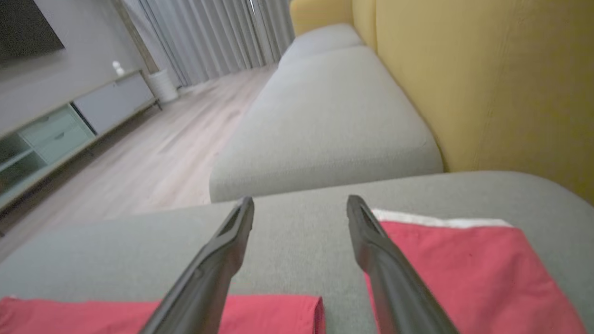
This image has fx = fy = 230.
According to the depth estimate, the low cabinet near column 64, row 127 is 180 cm from the camera.
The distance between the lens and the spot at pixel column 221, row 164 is 60 cm.
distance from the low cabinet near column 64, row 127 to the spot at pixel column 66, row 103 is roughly 20 cm
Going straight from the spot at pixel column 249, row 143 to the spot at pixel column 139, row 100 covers 256 cm.
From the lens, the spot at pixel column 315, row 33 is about 209 cm away.
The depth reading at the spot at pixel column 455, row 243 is 21 cm.
